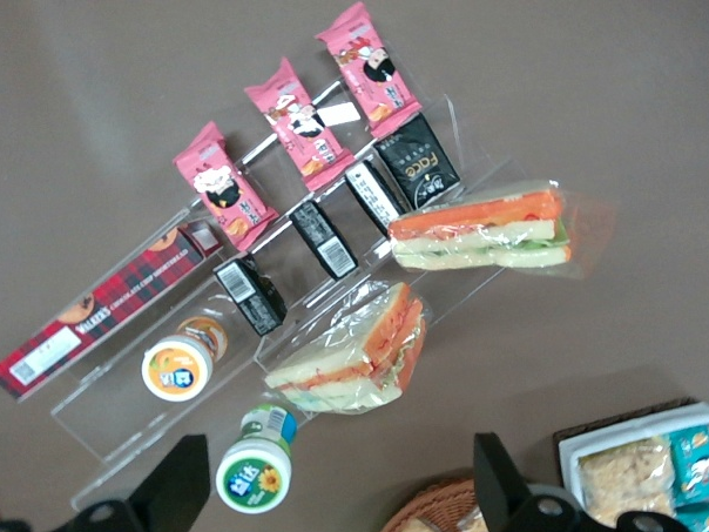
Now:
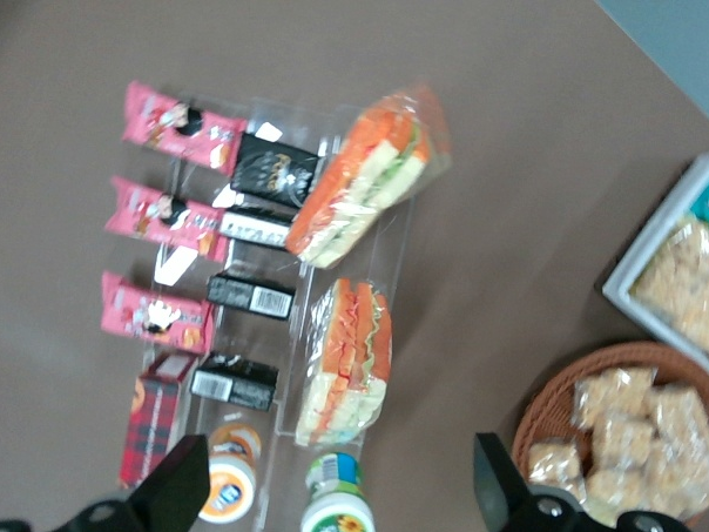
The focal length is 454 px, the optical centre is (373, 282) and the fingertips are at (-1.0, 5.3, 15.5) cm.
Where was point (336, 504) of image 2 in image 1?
[271, 454]
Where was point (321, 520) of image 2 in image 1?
[252, 458]
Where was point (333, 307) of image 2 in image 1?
[388, 302]
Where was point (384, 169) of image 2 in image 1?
[528, 239]
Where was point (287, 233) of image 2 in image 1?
[395, 216]
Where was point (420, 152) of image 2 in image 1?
[570, 251]
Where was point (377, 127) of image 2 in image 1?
[552, 208]
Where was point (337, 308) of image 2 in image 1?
[393, 305]
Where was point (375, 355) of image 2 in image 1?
[403, 366]
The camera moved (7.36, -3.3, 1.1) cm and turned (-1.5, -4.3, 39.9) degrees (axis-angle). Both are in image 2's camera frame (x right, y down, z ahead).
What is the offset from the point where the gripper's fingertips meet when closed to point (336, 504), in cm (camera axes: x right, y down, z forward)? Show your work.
Same point in image 1: (271, 454)
Lens distortion: small
Corrected for the turn = (271, 454) rotated by (1.5, 4.3, -39.9) degrees = (432, 454)
Disparity in x = 432 - 336 = 96 px
Pixels from centre = 432 - 373 = 59 px
Depth = (focal length * move right - pixels from centre * move ahead) / disparity = (454 * 7.36 - 59 * 1.1) / 96 = (3341.44 - 64.9) / 96 = 3276.54 / 96 = 34.1 cm
Right of the camera: about -2.8 cm
Down from the camera: about 16.9 cm
Offset = (right, down, depth) - fingertips = (-2.8, 16.9, 34.1) - (-1.0, 5.3, 15.5) = (-1.8, 11.6, 18.6) cm
Would the fingertips close on that exact spot? no
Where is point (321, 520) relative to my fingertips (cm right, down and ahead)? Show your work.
Same point in image 1: (252, 458)
Lens distortion: small
Corrected for the turn = (252, 458) rotated by (1.5, 4.3, -39.9) degrees = (420, 469)
Disparity in x = 420 - 321 = 99 px
Pixels from centre = 420 - 373 = 47 px
Depth = (focal length * move right - pixels from centre * move ahead) / disparity = (454 * 7.36 - 47 * 1.1) / 99 = (3341.44 - 51.7) / 99 = 3289.74 / 99 = 33.2 cm
Right of the camera: about -3.9 cm
Down from the camera: about 17.6 cm
Offset = (right, down, depth) - fingertips = (-3.9, 17.6, 33.2) - (-1.0, 5.3, 15.5) = (-2.9, 12.3, 17.7) cm
Would the fingertips close on that exact spot? no
